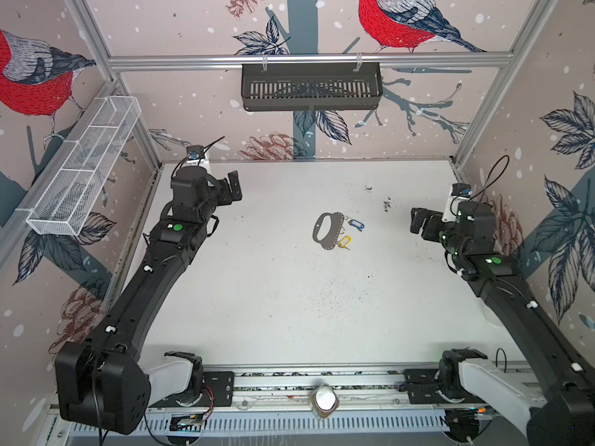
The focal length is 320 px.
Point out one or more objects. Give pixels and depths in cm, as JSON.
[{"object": "white wire mesh basket", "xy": [63, 208], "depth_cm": 71.9}, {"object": "dark grey hanging shelf basket", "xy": [264, 88], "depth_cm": 97.3}, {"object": "round silver knob", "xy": [324, 400], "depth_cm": 64.1}]
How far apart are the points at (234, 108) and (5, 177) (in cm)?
66.5
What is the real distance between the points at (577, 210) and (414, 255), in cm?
40.4
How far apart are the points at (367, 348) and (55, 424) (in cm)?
74.6
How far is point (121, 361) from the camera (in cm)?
39.2
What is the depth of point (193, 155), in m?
0.666
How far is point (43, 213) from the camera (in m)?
0.682
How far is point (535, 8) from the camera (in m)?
0.845
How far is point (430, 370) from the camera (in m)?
0.764
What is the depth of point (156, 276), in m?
0.494
